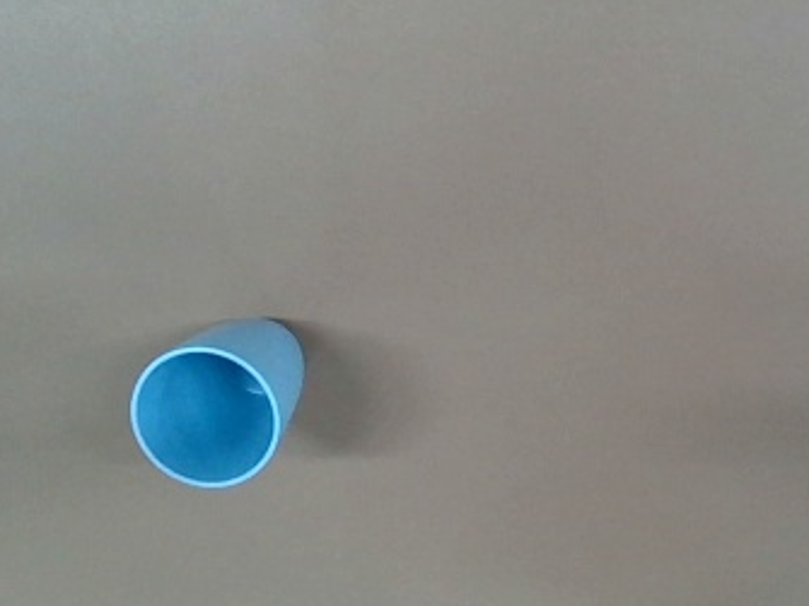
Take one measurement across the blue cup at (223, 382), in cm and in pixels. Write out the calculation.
True size ~ 10.3 cm
Endpoints: (175, 479), (255, 319)
Apparent size = sqrt((255 - 175)**2 + (479 - 319)**2) = 179 px
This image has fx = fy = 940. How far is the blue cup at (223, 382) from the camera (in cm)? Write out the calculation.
Depth = focal length * true size / apparent size = 940 * 10.3 / 179 = 54.1 cm
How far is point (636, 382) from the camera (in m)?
0.587
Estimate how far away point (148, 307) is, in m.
0.580
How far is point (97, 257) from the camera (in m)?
0.572
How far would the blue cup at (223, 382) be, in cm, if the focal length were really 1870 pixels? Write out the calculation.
Depth = focal length * true size / apparent size = 1870 * 10.3 / 179 = 107.6 cm
